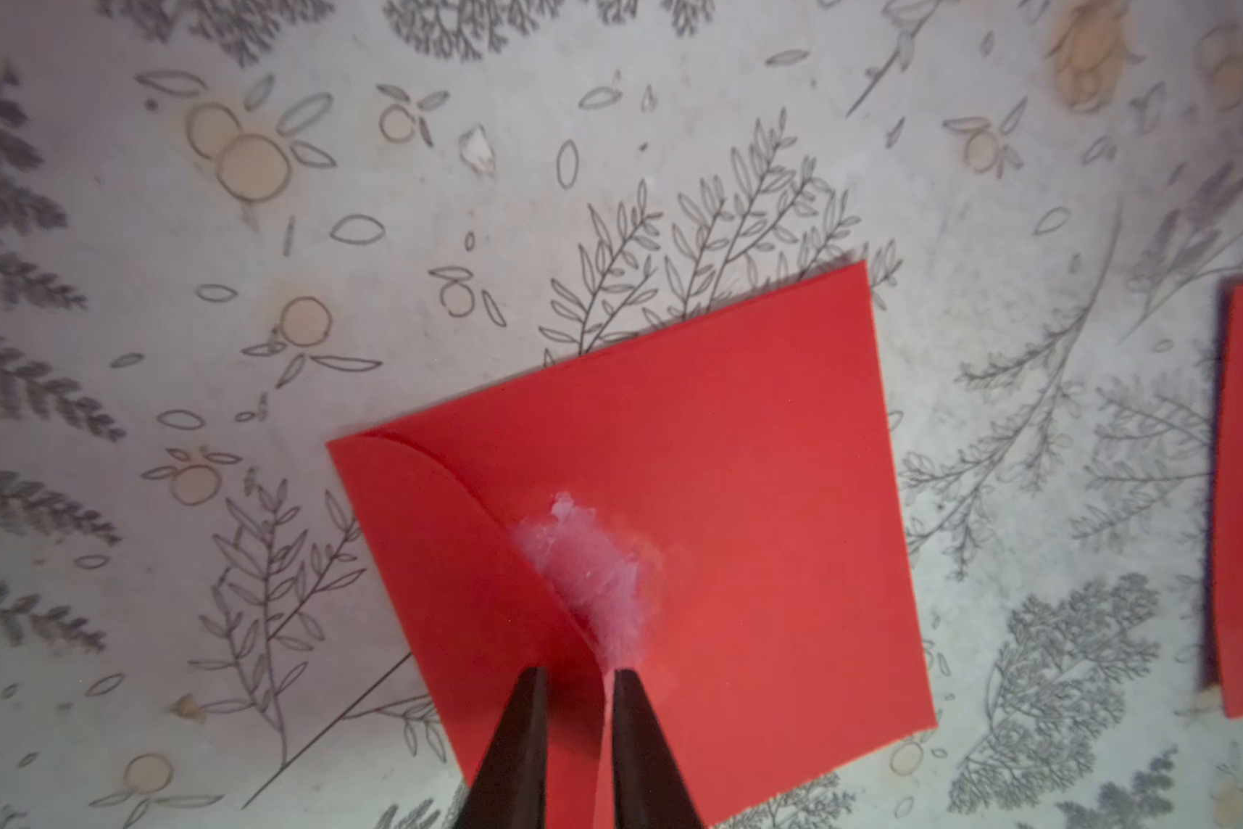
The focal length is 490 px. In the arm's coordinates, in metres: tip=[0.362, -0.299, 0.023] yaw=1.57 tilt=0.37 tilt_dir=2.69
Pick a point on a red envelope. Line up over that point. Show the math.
Red envelope: at (714, 431)
Going straight down, the gripper lands at: (592, 681)
Error right in the image ≈ 0.025 m
Error up in the image ≈ 0.046 m
Image right, in the arm's axes = (cos(yaw), sin(yaw)) = (cos(1.57), sin(1.57)) = (0.001, 1.000)
Image up, in the arm's axes = (-sin(yaw), cos(yaw)) = (-1.000, 0.001)
Move = error right × image right + error up × image up = 0.025 × (0.001, 1.000) + 0.046 × (-1.000, 0.001) = (-0.046, 0.025) m
Target = tip + move = (0.362, -0.299) + (-0.046, 0.025) = (0.316, -0.274) m
Length of the move = √((-0.046)² + 0.025²) = 0.052 m
Lined up before the move (within 0.02 m)? 0.052 ≥ 0.02, so no
